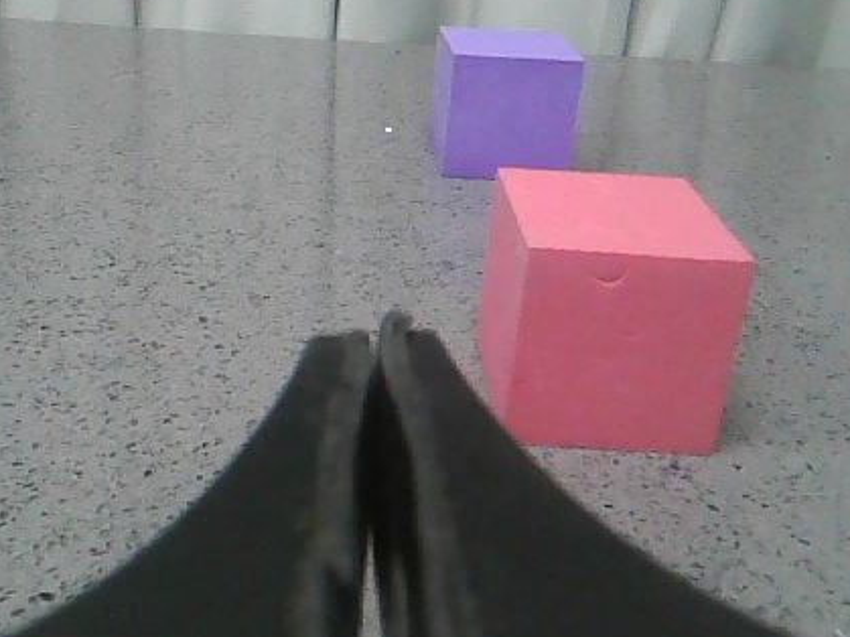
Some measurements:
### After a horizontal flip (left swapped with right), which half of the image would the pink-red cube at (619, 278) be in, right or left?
left

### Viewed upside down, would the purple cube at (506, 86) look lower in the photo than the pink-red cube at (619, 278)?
yes

